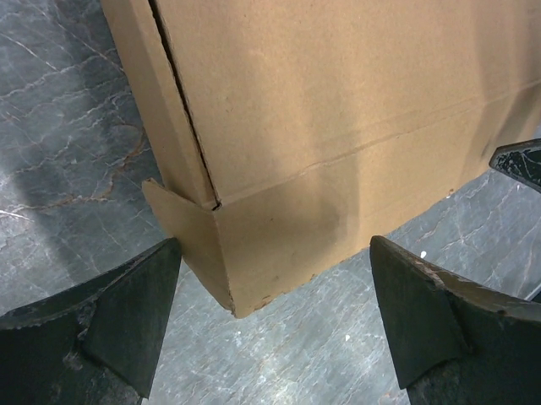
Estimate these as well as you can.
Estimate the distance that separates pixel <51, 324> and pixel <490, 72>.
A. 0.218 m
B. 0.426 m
A
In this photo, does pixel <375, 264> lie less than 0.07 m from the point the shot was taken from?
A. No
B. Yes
A
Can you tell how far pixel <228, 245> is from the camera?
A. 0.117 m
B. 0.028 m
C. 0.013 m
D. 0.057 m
A
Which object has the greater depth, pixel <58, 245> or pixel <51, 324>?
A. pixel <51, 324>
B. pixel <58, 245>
B
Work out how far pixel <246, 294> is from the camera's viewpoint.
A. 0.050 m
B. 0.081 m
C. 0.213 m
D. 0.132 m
D
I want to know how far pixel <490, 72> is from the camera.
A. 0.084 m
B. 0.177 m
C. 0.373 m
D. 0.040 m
B
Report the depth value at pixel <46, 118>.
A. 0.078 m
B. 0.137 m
B
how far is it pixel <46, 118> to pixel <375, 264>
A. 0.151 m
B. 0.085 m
A
